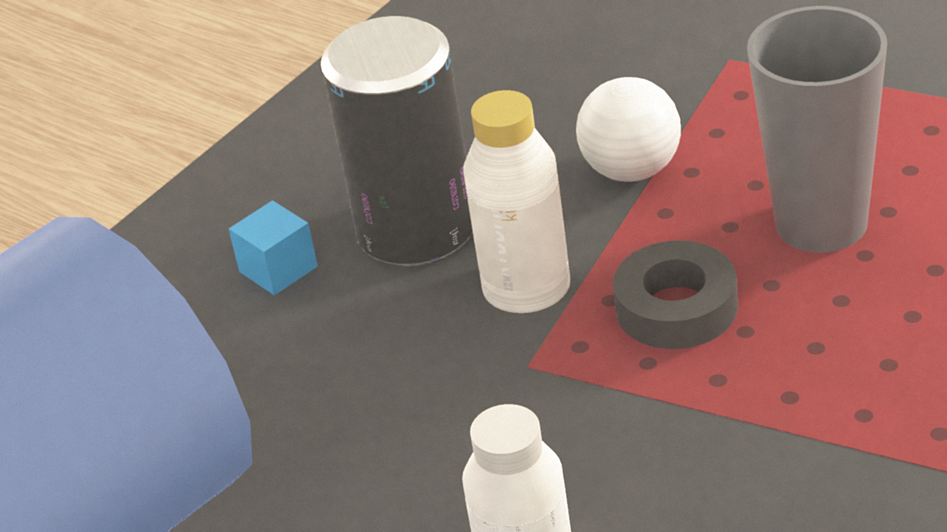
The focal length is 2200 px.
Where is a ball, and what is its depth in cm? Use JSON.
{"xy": [628, 129], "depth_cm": 117.2}
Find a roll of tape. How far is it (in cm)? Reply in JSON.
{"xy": [678, 315], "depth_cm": 109.4}
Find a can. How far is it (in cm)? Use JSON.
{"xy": [399, 139], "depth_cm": 112.0}
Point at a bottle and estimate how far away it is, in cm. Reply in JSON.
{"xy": [513, 475], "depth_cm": 94.2}
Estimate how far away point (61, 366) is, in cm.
56.3
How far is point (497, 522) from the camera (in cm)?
95.2
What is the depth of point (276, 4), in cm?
280.7
